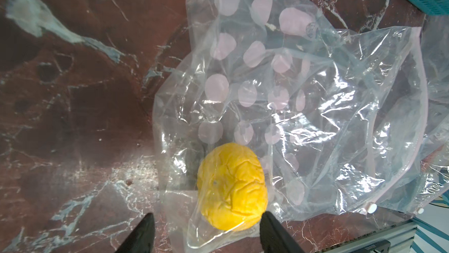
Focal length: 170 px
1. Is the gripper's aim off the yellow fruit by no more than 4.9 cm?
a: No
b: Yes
b
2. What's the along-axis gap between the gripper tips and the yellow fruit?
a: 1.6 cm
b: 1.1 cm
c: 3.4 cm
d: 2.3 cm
c
